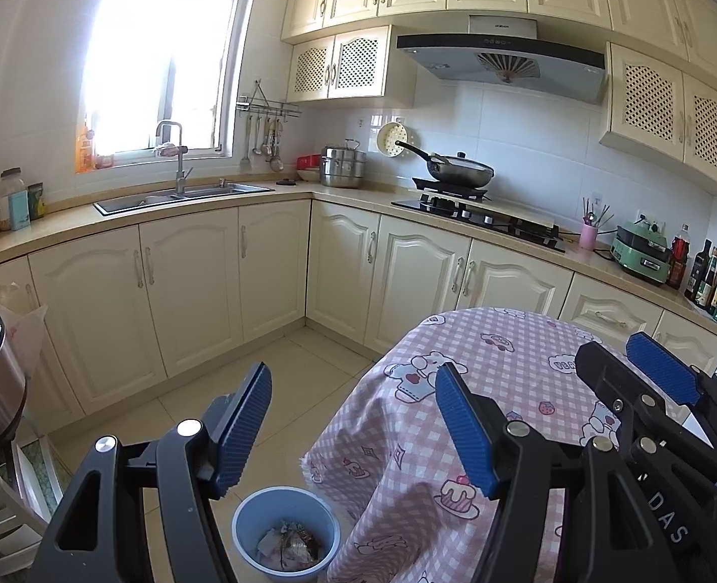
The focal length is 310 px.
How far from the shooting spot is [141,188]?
4.035ft

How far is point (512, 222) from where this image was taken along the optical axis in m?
1.263

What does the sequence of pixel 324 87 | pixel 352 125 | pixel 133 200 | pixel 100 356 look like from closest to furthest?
pixel 100 356
pixel 133 200
pixel 324 87
pixel 352 125

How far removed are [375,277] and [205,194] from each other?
889 mm

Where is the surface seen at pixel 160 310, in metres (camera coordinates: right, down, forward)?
(-0.759, 0.074, 1.019)

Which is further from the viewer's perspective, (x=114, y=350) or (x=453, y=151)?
(x=453, y=151)

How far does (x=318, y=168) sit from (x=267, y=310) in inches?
37.79

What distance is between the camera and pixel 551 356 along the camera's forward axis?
49.0cm

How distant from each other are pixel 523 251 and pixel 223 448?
1123mm

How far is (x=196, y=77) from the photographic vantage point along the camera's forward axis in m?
1.325

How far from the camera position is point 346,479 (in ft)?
1.692

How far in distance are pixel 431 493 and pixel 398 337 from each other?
1180 millimetres

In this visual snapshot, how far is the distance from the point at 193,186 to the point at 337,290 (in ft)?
3.244

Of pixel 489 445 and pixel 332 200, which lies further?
pixel 332 200

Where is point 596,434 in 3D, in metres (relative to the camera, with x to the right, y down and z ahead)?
(0.337, 0.202, 0.307)

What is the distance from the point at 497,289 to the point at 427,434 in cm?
90.6

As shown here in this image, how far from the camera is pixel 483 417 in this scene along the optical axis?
8.4cm

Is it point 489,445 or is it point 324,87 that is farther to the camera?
point 324,87

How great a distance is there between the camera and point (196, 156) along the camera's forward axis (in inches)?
57.97

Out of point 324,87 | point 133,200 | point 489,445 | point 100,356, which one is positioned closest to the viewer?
point 489,445

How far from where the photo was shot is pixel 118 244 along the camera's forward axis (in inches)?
31.43

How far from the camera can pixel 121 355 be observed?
0.915 m

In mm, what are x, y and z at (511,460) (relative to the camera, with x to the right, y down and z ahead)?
(42, 46, 68)
